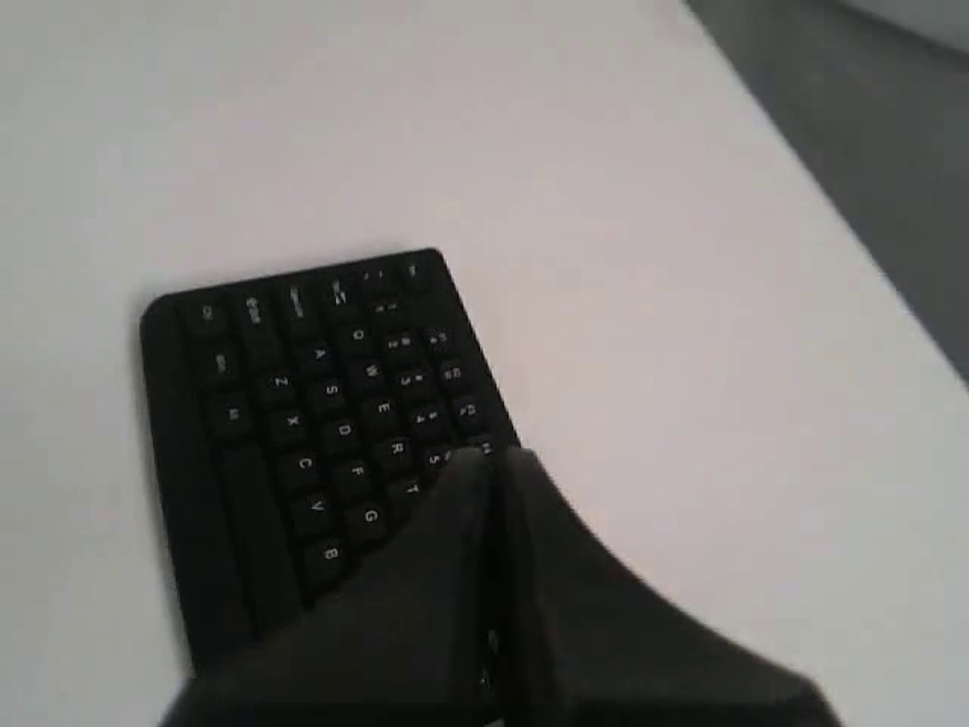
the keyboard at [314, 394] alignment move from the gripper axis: left: 0.071 meters, down: 0.061 meters
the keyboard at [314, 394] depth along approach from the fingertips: 0.186 meters
